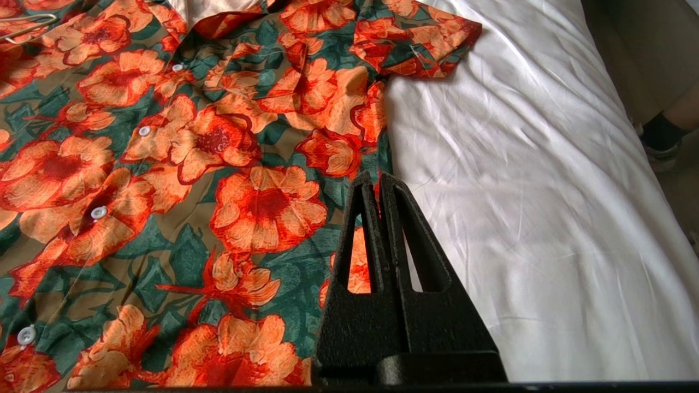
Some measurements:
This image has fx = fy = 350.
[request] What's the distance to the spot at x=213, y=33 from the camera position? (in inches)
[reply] The spot at x=213, y=33 sits about 18.5 inches away.
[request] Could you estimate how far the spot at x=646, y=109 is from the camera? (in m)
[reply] Around 1.130 metres.
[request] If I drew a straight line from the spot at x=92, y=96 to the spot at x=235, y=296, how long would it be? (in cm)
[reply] I get 32.0 centimetres.
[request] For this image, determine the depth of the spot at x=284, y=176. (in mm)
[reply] Estimated at 350 millimetres.
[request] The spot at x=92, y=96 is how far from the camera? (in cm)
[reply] Estimated at 41.3 centimetres.
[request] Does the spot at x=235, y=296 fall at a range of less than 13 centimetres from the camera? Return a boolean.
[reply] false
